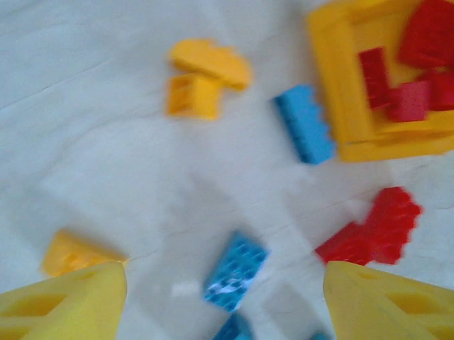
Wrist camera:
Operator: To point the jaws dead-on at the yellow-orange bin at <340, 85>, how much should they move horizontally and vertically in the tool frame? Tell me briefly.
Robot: 89 mm right and 39 mm up, roughly.
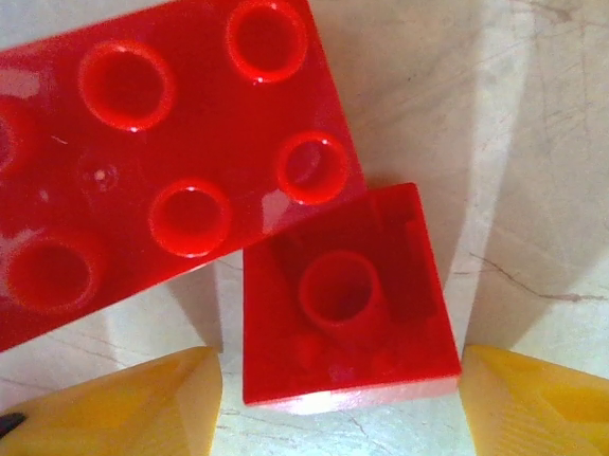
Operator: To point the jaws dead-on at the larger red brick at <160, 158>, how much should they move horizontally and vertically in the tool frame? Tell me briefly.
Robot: 22 mm left and 57 mm up, roughly.
